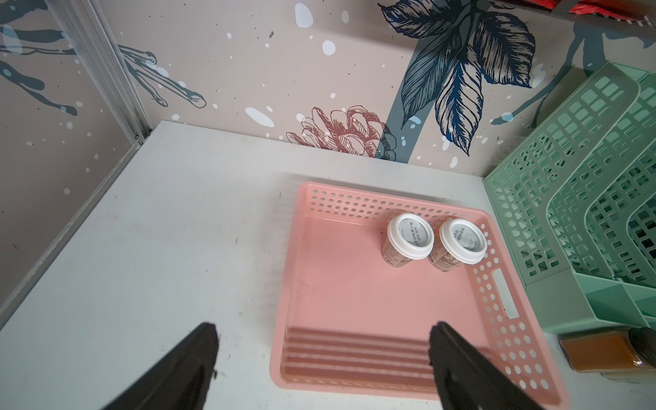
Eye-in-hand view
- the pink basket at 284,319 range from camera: 10.3 inches
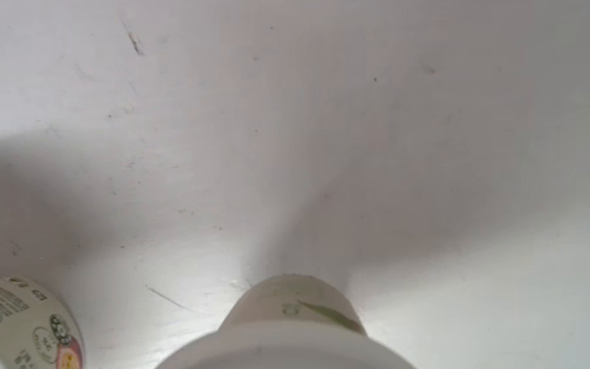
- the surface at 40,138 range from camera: 6.5 inches
